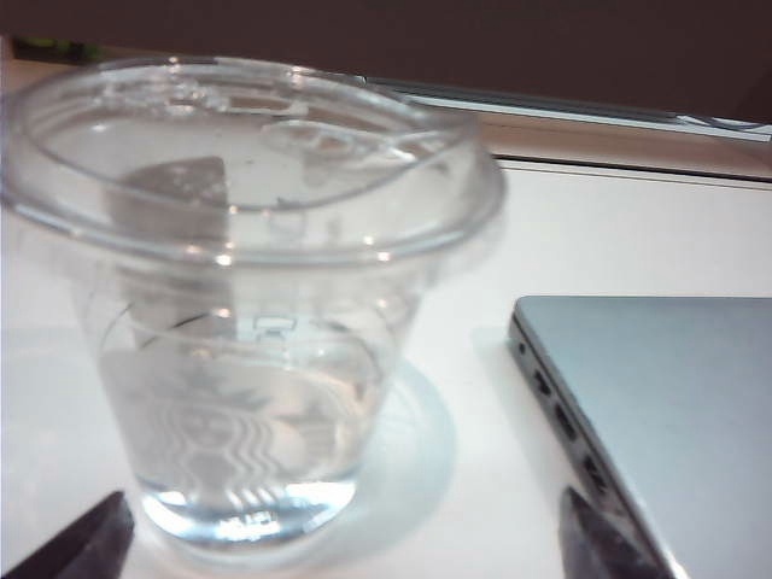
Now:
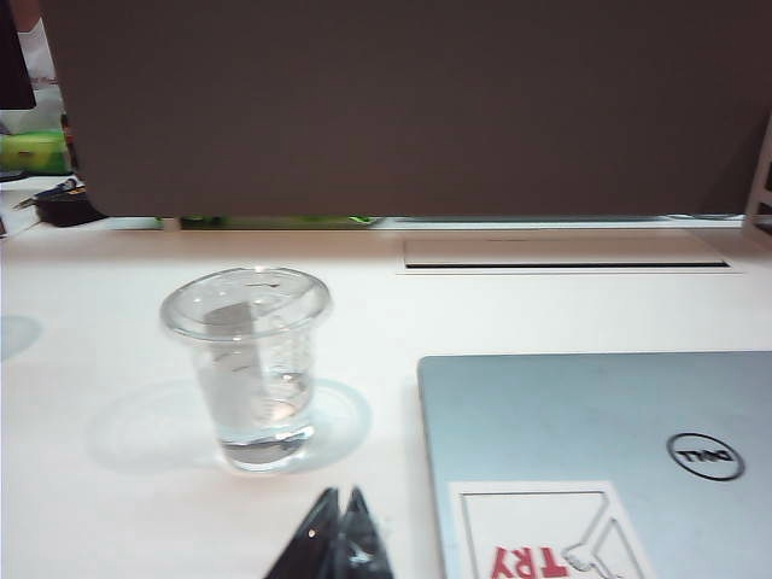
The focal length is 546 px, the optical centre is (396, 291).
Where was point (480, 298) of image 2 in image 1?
[522, 202]
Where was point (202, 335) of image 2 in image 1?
[138, 247]
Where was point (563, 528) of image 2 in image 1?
out of view
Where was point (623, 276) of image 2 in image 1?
[679, 187]
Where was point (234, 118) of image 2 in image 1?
out of view
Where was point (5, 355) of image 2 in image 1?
out of view
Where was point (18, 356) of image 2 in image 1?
out of view
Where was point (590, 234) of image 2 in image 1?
[610, 131]
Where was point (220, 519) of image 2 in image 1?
out of view
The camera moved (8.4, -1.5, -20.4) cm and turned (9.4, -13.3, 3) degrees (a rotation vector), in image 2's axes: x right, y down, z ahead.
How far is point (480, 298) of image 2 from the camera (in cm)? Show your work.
Same point in image 1: (522, 202)
Lens distortion: small
With the camera's turn undone = (522, 202) rotated by (-9.4, 13.3, -3) degrees = (660, 279)
Disparity in x = 660 - 480 = 180 px
Pixels from centre = 660 - 396 = 264 px
Depth = (focal length · move right - pixels from centre · move ahead) / disparity = (546 · 8.4 - 264 · (-20.4)) / 180 = (4586.4 - (-5385.6)) / 180 = 9972 / 180 = 55.4 cm
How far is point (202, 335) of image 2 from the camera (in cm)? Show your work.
Same point in image 1: (138, 247)
Lens distortion: small
With the camera's turn undone = (138, 247) rotated by (-9.4, 13.3, -3) degrees = (280, 346)
Disparity in x = 280 - 202 = 78 px
Pixels from centre = 280 - 396 = -116 px
Depth = (focal length · move right - pixels from centre · move ahead) / disparity = (546 · 8.4 - (-116) · (-20.4)) / 78 = (4586.4 - 2366.4) / 78 = 2220 / 78 = 28.5 cm
